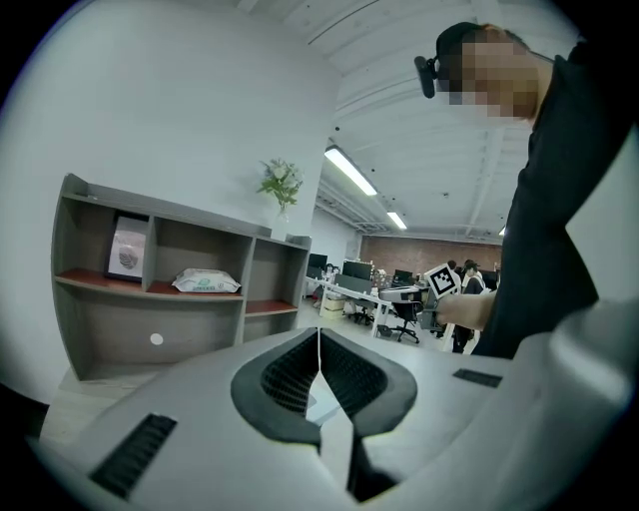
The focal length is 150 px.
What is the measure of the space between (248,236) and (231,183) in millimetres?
246

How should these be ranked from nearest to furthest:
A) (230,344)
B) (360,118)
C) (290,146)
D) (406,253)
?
(230,344) < (290,146) < (360,118) < (406,253)

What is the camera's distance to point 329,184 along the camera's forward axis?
3.030m

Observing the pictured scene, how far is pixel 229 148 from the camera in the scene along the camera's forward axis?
0.468 metres

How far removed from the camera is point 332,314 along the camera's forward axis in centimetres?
312.5

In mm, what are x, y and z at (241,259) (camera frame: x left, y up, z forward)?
(287, -14, 527)

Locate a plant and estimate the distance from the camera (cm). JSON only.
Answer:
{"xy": [280, 190], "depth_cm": 53.5}

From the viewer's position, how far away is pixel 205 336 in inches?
19.05

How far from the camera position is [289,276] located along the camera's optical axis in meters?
0.729

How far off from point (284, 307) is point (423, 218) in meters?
4.605

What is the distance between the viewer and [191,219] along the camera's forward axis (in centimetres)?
34.1

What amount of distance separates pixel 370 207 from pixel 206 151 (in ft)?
13.257

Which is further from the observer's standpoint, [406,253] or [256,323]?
[406,253]

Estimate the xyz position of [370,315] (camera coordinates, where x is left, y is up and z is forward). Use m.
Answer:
(-1.193, -1.352, 3.178)

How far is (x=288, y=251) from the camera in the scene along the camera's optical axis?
2.414ft

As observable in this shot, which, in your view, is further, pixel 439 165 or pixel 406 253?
pixel 406 253

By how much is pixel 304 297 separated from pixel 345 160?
3682 mm

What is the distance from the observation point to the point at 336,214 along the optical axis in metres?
4.468
